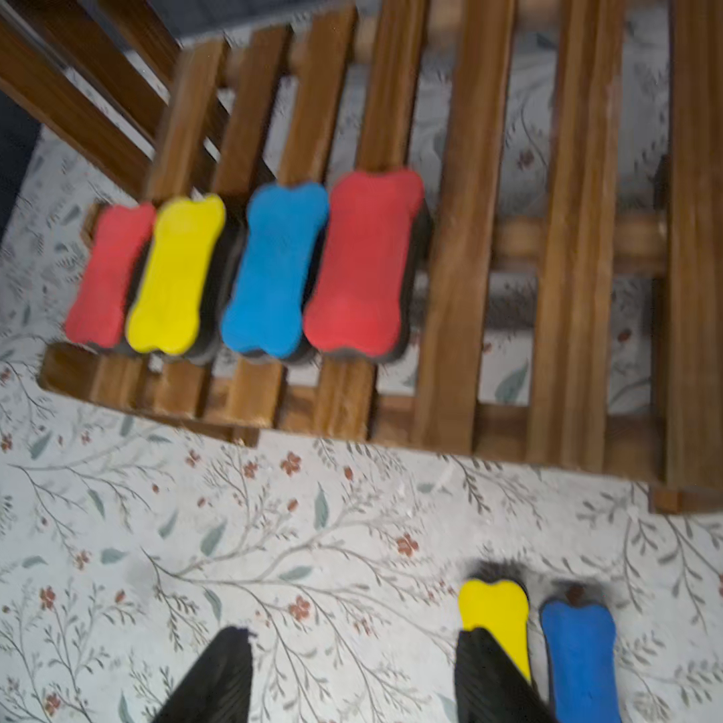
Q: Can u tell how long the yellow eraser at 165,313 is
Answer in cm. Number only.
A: 6.8
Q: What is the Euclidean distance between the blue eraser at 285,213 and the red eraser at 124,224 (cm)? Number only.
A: 9.1
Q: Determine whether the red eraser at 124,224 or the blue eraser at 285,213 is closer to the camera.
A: blue eraser
